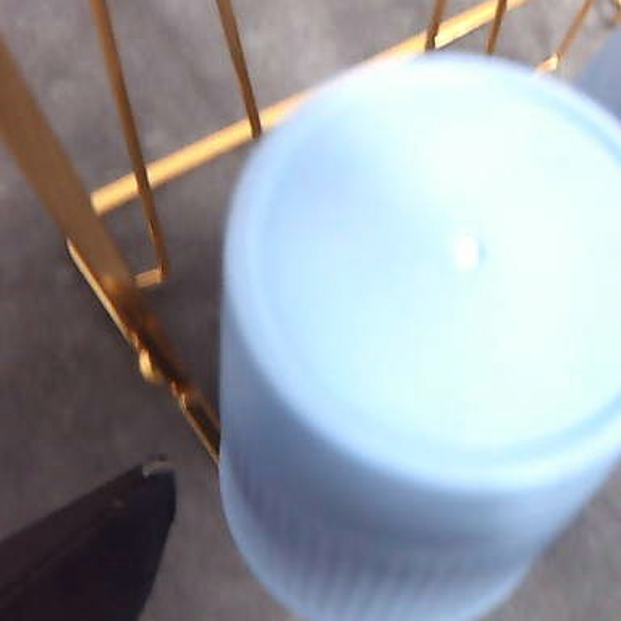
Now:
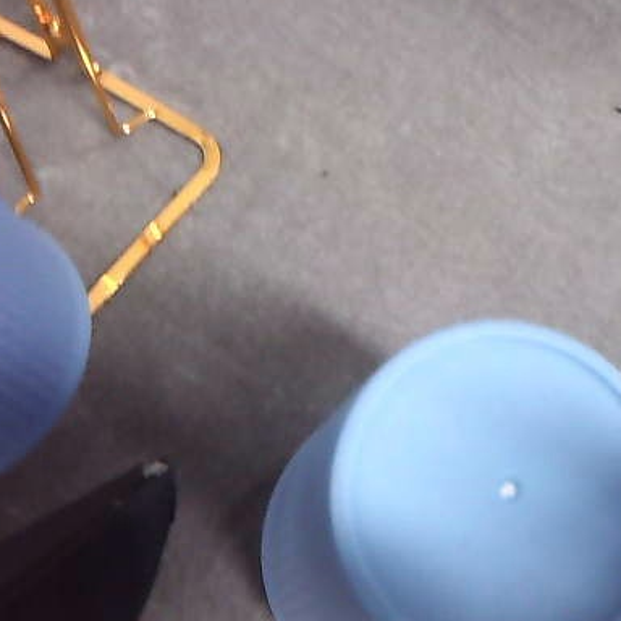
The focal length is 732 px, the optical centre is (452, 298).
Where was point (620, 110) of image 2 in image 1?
out of view
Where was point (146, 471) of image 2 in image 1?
on the gripper
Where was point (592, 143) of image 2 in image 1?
out of view
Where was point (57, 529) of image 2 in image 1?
on the gripper
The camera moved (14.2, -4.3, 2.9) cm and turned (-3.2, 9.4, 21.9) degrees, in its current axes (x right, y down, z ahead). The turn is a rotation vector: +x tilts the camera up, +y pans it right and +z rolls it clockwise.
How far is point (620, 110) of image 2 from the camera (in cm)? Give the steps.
Match in image 1: out of view, so can't triangulate
Depth by eye ≈ 31.6 cm
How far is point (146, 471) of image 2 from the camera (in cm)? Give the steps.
Match in image 1: it moves with the camera, so can't triangulate
Depth by eye ≈ 11.6 cm
